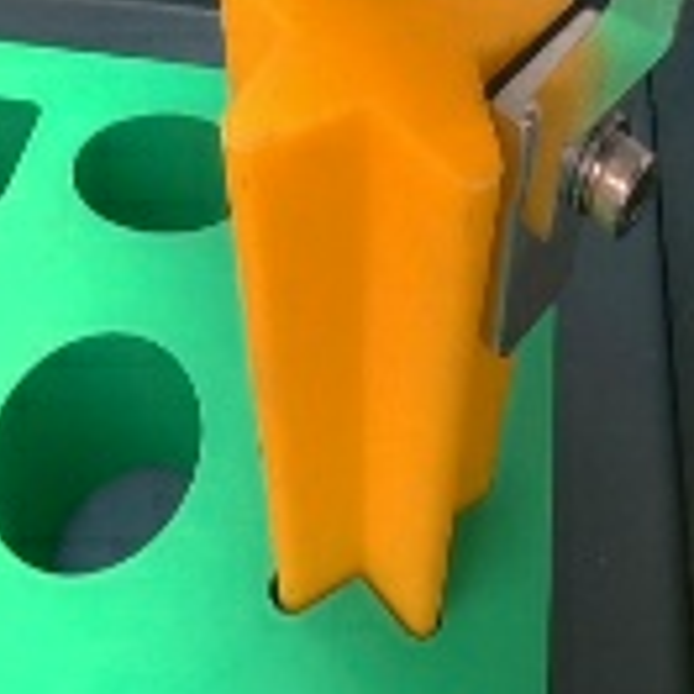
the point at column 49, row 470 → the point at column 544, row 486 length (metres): 0.14
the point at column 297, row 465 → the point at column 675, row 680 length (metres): 0.14
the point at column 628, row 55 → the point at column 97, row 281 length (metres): 0.16
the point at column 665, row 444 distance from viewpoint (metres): 0.26
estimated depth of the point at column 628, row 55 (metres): 0.11
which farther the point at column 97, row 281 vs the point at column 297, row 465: point at column 97, row 281
